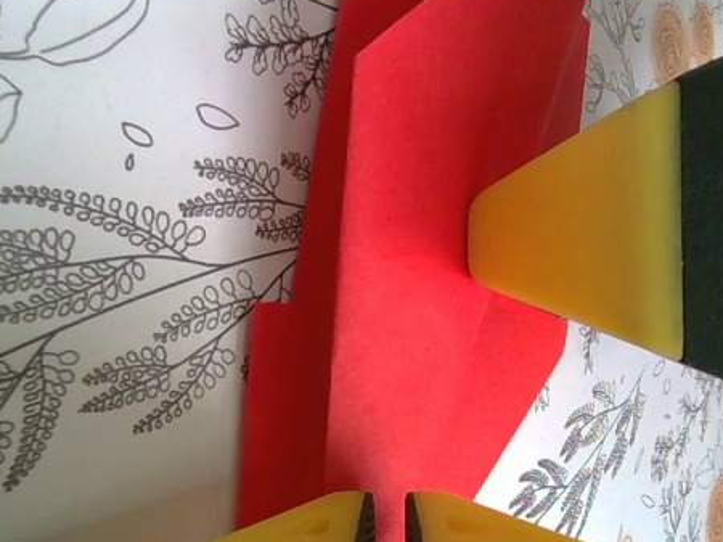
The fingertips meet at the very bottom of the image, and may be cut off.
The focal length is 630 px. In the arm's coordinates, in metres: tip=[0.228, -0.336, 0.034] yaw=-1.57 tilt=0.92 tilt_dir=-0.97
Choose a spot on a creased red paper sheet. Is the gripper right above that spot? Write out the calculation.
Creased red paper sheet: pixel (399, 375)
Where the gripper would land: (323, 497)
Offset right in the picture ≈ 0.014 m
Offset up in the picture ≈ 0.019 m
Picture right, in the arm's axes = (cos(yaw), sin(yaw)) = (cos(-1.57), sin(-1.57)) = (0.001, -1.000)
Picture up, in the arm's axes = (-sin(yaw), cos(yaw)) = (1.000, 0.001)
Move = offset right × picture right + offset up × picture up = 0.014 × (0.001, -1.000) + 0.019 × (1.000, 0.001) = (0.019, -0.014) m
Goal = tip + move = (0.228, -0.336) + (0.019, -0.014) = (0.247, -0.350) m
Length of the move = √(0.019² + (-0.014)²) = 0.024 m
Lined up (within 0.02 m)? 0.024 ≥ 0.02, so no
